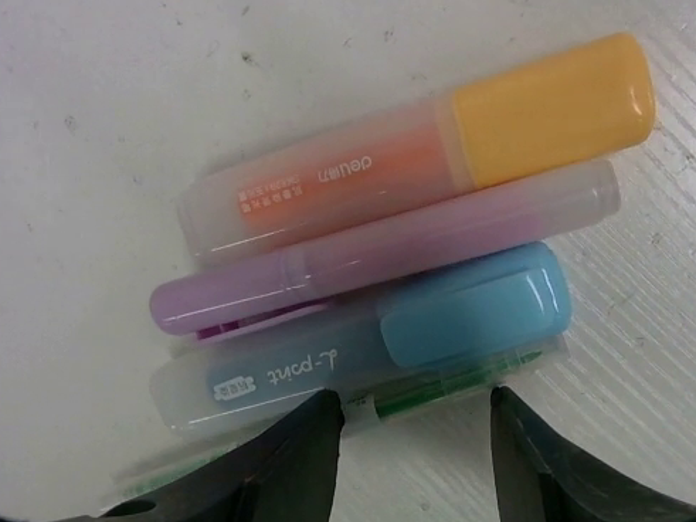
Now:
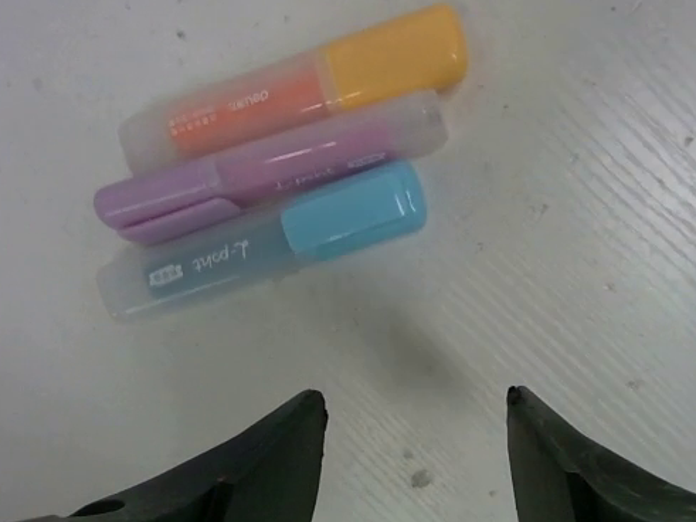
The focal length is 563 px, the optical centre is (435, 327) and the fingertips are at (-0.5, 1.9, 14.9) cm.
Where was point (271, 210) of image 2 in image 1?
[367, 308]
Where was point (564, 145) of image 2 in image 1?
out of view
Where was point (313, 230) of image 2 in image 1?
[424, 345]
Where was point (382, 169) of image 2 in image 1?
[515, 254]
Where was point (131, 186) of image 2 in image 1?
[194, 285]
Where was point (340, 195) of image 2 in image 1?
[460, 292]
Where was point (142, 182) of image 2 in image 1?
[208, 280]
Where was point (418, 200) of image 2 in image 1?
[563, 294]
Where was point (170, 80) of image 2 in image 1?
[237, 127]
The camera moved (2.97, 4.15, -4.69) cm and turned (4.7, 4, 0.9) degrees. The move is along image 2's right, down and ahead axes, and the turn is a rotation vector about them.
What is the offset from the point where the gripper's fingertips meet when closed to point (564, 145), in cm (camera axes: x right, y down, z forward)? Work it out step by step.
Same point in image 1: out of view, so can't triangulate
Depth by eye ≈ 18.0 cm
Right of the camera = (x - centre x) · depth / focal length = (564 - 435) · 18.0 / 563 = 4.1 cm
Down from the camera = (y - centre y) · depth / focal length = (145 - 327) · 18.0 / 563 = -5.8 cm
Offset = (right, down, depth) - fingertips = (4.1, -5.8, 18.0) - (-0.5, 1.9, 14.9) = (4.6, -7.7, 3.1) cm
Would closing now pinch that exact spot? no
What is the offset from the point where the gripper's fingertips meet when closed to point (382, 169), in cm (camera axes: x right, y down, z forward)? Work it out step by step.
Same point in image 1: (515, 254)
Lens distortion: small
Corrected for the turn = (515, 254) rotated by (-4.7, -4, -0.9) degrees = (474, 300)
Parallax in y = 300 - 169 = 131 px
Pixels from centre = 300 - 327 = -27 px
Depth = (focal length · move down - pixels from centre · move ahead) / parallax = (563 · 4.15 - (-27) · (-4.69)) / 131 = (2336.45 - 126.63) / 131 = 2209.82 / 131 = 16.9 cm
Right of the camera = (x - centre x) · depth / focal length = (382 - 435) · 16.9 / 563 = -1.6 cm
Down from the camera = (y - centre y) · depth / focal length = (169 - 327) · 16.9 / 563 = -4.7 cm
Offset = (right, down, depth) - fingertips = (-1.6, -4.7, 16.9) - (-0.5, 1.9, 14.9) = (-1.1, -6.6, 2.0) cm
Would closing now pinch that exact spot? no
